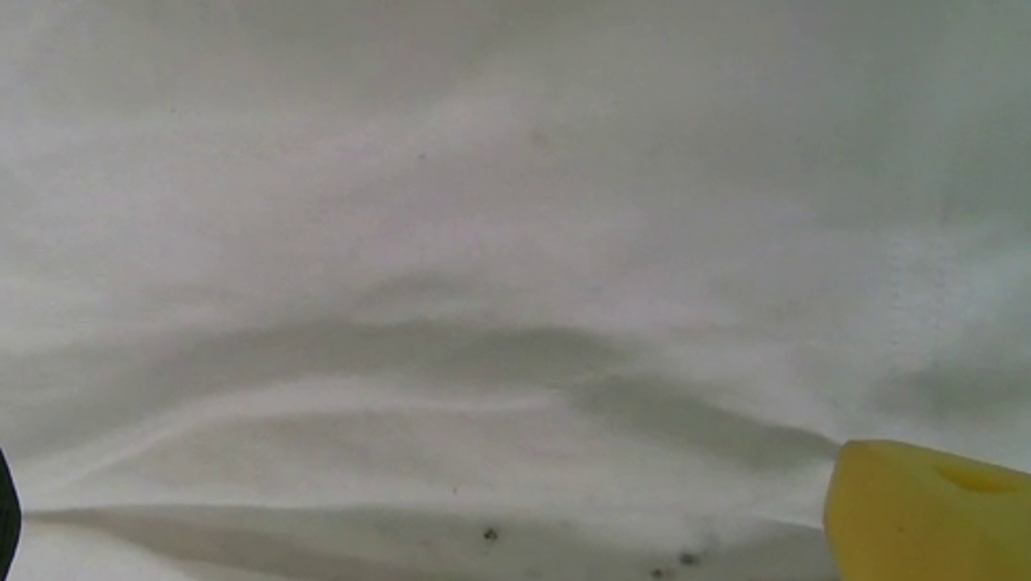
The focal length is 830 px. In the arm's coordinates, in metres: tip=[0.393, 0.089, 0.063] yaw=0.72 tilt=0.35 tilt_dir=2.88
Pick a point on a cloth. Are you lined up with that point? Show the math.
Cloth: at (423, 275)
Where the gripper would land: (479, 327)
Gap right in the image ~ -0.010 m
Gap up in the image ~ 0.009 m
Image right, in the arm's axes = (cos(yaw), sin(yaw)) = (cos(0.72), sin(0.72)) = (0.752, 0.659)
Image up, in the arm's axes = (-sin(yaw), cos(yaw)) = (-0.659, 0.752)
Move = gap right * image right + gap up * image up = -0.010 * (0.752, 0.659) + 0.009 * (-0.659, 0.752) = (-0.013, 0.000) m
New position = tip + move = (0.393, 0.089) + (-0.013, 0.000) = (0.380, 0.089) m
Distance to move = sqrt((-0.013)**2 + 0.000**2) = 0.013 m
Lined up (within 0.02 m)? 0.013 < 0.02, so yes
